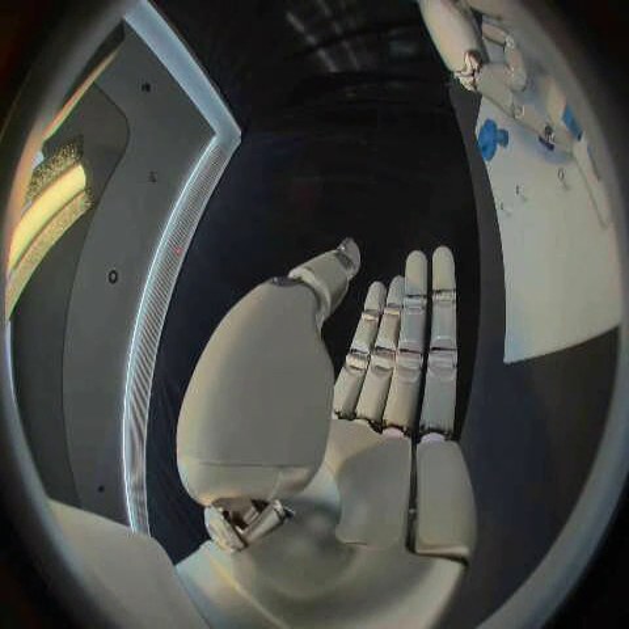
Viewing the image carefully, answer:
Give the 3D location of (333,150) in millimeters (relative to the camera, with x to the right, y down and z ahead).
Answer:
(81, -698, 780)

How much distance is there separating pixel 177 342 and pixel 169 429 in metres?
0.406

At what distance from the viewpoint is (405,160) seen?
0.612 meters

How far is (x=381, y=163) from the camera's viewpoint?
0.652 metres

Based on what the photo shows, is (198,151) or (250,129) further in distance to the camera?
(250,129)

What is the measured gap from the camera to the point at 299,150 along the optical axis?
0.883 m

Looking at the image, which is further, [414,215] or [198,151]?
[198,151]

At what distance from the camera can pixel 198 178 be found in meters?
1.027

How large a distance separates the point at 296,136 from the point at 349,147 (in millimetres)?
447

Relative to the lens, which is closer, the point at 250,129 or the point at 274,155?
the point at 274,155

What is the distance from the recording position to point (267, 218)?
2.609 ft

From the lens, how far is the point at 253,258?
0.752 m

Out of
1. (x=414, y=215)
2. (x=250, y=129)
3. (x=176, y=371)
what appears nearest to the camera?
(x=414, y=215)

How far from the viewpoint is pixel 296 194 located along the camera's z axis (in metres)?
0.773

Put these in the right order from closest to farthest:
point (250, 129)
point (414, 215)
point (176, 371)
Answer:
1. point (414, 215)
2. point (176, 371)
3. point (250, 129)

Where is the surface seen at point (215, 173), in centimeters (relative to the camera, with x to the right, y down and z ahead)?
(-84.3, -93.3, 113.5)

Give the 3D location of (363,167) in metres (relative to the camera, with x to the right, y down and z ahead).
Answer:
(0.206, -0.536, 0.681)

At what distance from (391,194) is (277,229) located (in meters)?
0.498

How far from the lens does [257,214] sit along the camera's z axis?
2.735ft

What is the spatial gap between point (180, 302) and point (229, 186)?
725 millimetres

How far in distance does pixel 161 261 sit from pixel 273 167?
892mm

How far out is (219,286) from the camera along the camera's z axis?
2.592ft

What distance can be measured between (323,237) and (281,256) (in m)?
0.181
